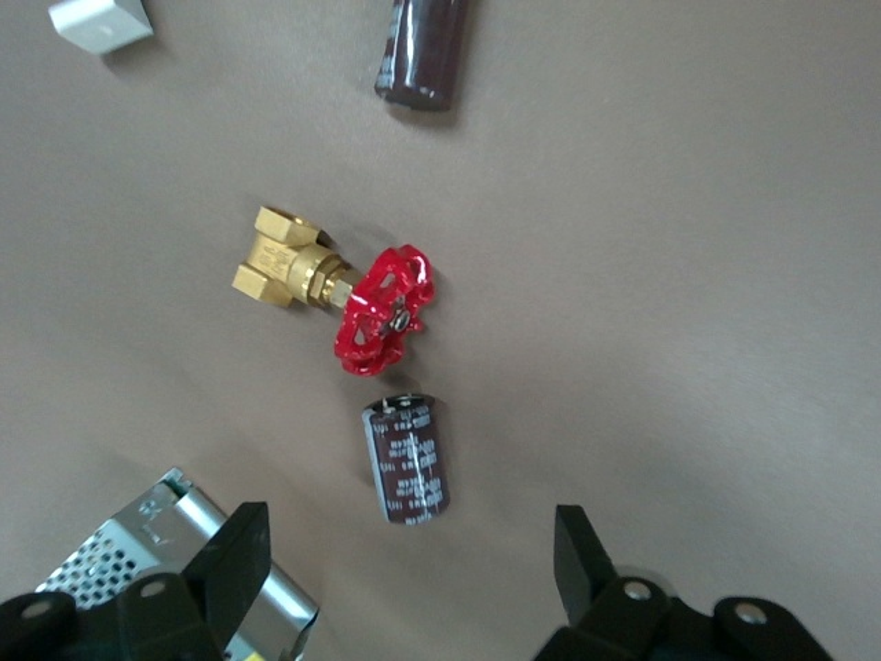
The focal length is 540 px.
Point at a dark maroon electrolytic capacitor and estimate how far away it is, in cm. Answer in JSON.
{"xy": [405, 460], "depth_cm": 21.2}
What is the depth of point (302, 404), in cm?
23.7
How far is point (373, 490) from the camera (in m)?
0.242
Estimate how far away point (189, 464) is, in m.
0.245
